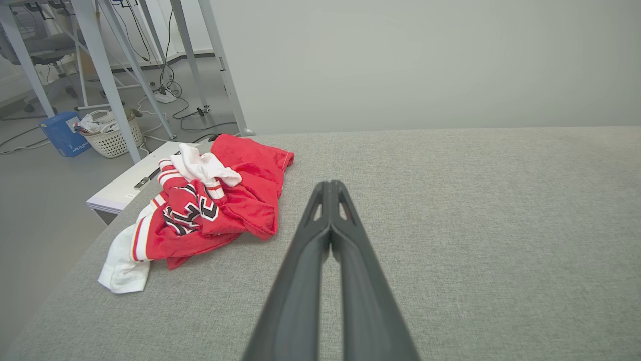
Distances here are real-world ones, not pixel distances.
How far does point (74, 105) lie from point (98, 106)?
277mm

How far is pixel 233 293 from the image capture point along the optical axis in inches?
8.93

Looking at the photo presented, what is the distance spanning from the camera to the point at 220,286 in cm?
23.3

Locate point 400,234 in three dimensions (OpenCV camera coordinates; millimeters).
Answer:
(85, 66, 256)

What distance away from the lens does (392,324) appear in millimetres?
53

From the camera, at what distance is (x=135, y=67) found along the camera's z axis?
3.561ft

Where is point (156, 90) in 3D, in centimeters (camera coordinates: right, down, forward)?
(-128.4, -64.6, 189.7)

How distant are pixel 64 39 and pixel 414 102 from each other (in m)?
2.499

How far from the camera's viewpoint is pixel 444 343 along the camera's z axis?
18.2cm

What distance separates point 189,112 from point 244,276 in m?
1.612

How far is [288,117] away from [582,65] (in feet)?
2.364

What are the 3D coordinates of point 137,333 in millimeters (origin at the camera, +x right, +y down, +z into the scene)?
(-161, 143, 208)

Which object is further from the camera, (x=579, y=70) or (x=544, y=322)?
(x=579, y=70)

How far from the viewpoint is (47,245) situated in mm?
782

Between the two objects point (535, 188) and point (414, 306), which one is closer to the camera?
point (414, 306)

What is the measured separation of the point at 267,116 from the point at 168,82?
66.43 inches

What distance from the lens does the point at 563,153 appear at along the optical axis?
34.7 centimetres

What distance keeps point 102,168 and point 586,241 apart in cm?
157.1

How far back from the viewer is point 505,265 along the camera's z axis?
0.722 feet

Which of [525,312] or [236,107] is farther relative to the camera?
[236,107]

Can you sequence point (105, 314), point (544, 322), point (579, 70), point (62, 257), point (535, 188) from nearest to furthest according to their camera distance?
point (544, 322) → point (105, 314) → point (535, 188) → point (579, 70) → point (62, 257)

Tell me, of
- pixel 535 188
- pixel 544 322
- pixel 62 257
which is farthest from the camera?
pixel 62 257

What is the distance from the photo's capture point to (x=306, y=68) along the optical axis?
616 millimetres
